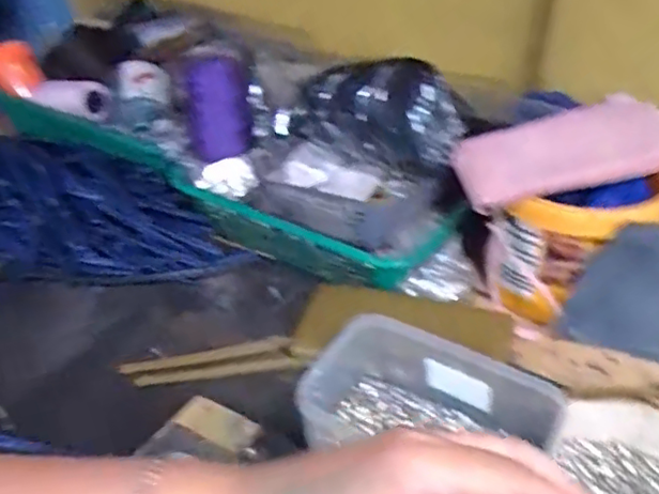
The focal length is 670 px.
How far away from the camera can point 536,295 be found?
0.698m

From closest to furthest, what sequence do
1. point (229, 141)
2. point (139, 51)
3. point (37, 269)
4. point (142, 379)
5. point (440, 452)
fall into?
point (440, 452) < point (142, 379) < point (37, 269) < point (229, 141) < point (139, 51)

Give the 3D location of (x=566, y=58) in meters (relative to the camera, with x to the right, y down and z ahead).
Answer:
(0.270, -0.215, 0.776)

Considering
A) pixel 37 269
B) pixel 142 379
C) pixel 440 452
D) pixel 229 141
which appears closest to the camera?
pixel 440 452

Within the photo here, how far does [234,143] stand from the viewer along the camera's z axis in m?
0.857

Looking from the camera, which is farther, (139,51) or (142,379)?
(139,51)

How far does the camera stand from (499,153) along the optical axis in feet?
2.232

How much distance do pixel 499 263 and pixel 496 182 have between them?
90 millimetres

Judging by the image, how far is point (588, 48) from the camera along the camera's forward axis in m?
0.751

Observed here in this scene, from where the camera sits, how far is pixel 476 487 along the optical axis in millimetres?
222

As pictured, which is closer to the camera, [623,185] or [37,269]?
[623,185]

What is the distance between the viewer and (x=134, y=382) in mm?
643

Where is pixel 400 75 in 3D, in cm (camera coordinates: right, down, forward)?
(7.4, -17.8, 70.2)

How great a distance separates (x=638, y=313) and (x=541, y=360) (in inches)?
4.23

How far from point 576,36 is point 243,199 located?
1.406 feet

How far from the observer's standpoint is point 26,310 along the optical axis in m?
0.725

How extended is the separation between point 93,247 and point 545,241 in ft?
1.649

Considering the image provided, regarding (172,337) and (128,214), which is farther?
(128,214)

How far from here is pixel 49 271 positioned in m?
0.762

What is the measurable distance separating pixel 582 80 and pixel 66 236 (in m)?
0.627

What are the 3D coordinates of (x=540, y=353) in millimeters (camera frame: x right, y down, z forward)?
(224, 113, 710)

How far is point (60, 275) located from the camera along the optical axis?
762 millimetres

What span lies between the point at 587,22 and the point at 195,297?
52.3 cm
